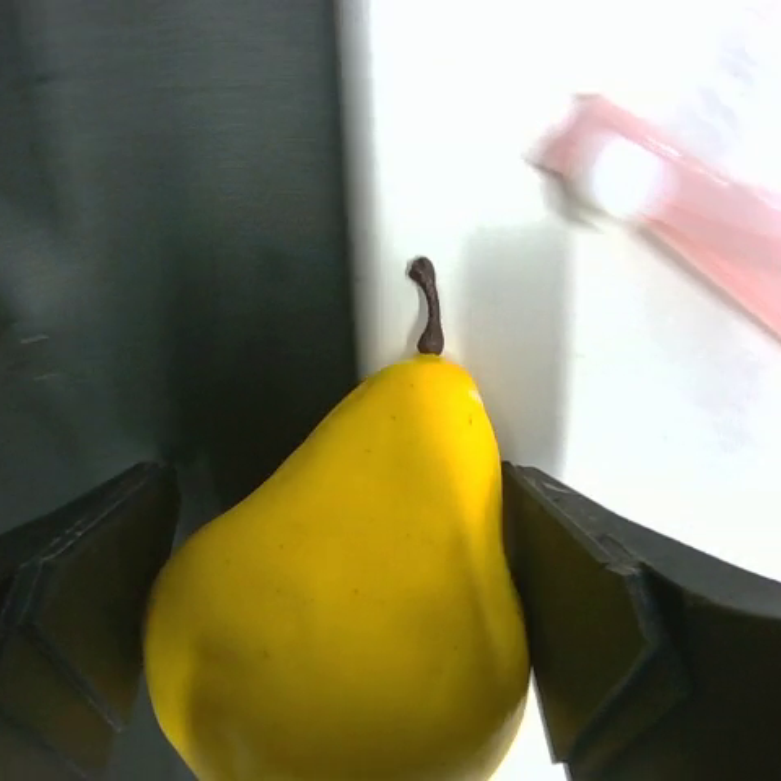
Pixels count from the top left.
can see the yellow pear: True
